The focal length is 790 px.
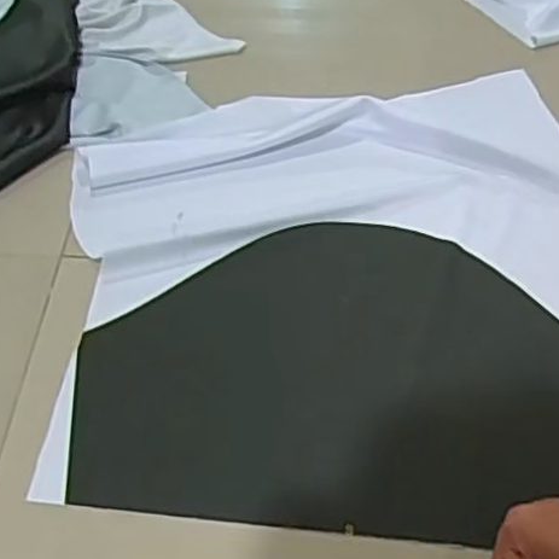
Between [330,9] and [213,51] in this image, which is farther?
[330,9]

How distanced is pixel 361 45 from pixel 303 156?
0.45 meters

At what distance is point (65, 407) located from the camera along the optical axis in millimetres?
554

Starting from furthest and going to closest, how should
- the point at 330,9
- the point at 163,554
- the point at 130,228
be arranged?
the point at 330,9, the point at 130,228, the point at 163,554

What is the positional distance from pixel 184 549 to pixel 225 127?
0.36 metres

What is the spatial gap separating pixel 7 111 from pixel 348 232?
1.043 feet

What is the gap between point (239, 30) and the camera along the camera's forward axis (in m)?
1.04

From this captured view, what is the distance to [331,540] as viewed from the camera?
1.628ft

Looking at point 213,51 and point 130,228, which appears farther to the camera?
point 213,51

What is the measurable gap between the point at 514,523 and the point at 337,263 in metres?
0.25

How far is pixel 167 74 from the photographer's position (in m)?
0.73

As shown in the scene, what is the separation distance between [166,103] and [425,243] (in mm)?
265

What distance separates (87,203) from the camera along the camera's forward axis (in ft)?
2.14

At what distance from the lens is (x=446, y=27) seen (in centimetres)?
103.1

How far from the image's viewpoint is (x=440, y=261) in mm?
625

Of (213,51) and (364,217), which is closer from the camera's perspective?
(364,217)

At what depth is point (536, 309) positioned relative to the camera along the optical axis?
1.964 feet

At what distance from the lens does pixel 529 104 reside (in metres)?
0.72

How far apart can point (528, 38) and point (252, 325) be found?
0.43 meters

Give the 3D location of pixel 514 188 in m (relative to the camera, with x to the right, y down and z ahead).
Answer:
(0.198, -0.076, 0.657)

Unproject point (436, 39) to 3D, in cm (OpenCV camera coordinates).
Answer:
(21.3, -32.6, 105.0)

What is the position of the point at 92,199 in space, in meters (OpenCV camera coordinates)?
(-0.154, -0.066, 0.654)

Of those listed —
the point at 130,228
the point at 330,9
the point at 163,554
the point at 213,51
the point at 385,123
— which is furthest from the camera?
the point at 330,9
